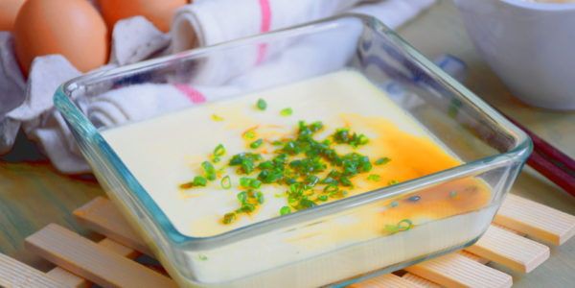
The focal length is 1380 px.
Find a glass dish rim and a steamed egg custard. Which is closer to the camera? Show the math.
Glass dish rim: at (307, 213), depth: about 47.0 cm
Steamed egg custard: at (292, 159), depth: about 54.6 cm
Compare the depths: 47.0 < 54.6
Answer: glass dish rim
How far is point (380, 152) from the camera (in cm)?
54.9
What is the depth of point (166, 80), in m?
0.598
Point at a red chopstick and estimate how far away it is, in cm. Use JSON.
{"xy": [550, 161], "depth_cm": 58.2}
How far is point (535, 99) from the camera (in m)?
0.632
